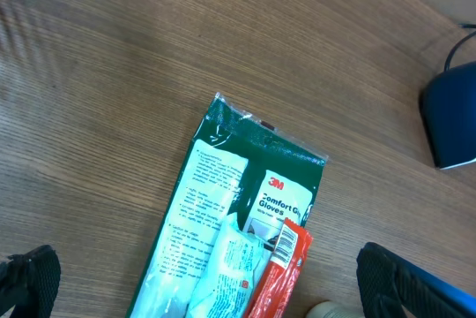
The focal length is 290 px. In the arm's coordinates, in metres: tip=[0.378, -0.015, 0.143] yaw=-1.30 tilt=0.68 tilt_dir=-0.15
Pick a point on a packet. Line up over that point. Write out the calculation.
Packet: pixel (273, 291)
Where the gripper would land: (148, 227)
Gap right in the image ≈ 0.090 m
Gap up in the image ≈ -0.046 m
Image right, in the arm's axes = (cos(yaw), sin(yaw)) = (cos(-1.30), sin(-1.30)) = (0.267, -0.964)
Image up, in the arm's axes = (-sin(yaw), cos(yaw)) = (0.964, 0.267)
Move = gap right × image right + gap up × image up = 0.090 × (0.267, -0.964) + (-0.046) × (0.964, 0.267) = (-0.020, -0.099) m
Goal = tip + move = (0.378, -0.015) + (-0.020, -0.099) = (0.358, -0.114) m
Distance to move = √((-0.020)² + (-0.099)²) = 0.101 m
Already lined up (within 0.02 m)? 0.101 ≥ 0.02, so no
